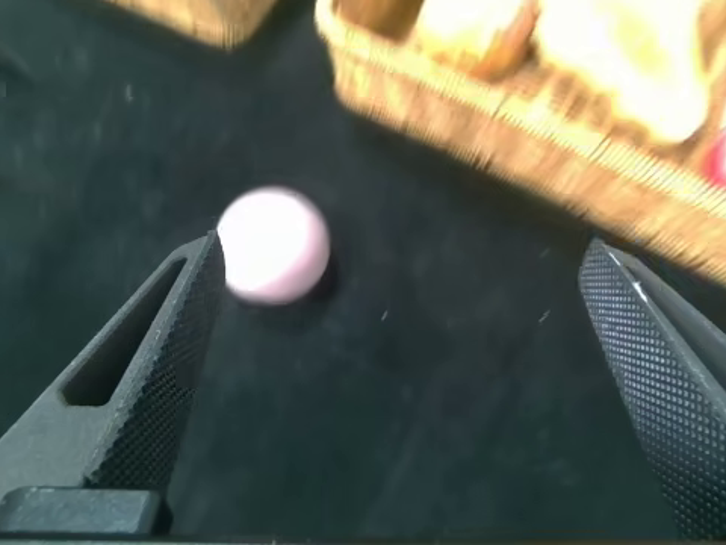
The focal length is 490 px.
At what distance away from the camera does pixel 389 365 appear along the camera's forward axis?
0.30 metres

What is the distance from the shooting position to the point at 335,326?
31.0cm

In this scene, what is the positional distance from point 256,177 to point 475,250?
15.9 centimetres

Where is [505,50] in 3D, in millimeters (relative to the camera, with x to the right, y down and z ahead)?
(91, -141, 313)

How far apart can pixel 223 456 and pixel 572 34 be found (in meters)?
0.33

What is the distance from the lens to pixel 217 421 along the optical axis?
11.78 inches

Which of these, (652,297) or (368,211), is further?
(368,211)

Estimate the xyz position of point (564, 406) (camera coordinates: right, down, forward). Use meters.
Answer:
(0.116, 0.077, 0.280)

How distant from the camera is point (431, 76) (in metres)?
0.27

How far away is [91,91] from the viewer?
0.39 metres

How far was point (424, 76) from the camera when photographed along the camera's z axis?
0.900ft

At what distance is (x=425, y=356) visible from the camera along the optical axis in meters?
0.30

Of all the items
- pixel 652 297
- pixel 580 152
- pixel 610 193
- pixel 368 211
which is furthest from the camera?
pixel 368 211

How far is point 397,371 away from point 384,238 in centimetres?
8.6

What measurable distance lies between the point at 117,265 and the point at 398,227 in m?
0.20

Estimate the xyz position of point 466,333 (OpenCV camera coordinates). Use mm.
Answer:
(63, 37, 299)

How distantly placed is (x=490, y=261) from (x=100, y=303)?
261 millimetres

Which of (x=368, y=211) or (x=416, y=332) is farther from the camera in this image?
(x=368, y=211)

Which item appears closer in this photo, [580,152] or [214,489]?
[580,152]

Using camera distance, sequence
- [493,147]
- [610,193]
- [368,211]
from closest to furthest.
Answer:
[610,193]
[493,147]
[368,211]

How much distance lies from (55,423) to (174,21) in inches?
16.12

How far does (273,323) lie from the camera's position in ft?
1.03

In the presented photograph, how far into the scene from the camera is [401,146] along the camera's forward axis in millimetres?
339
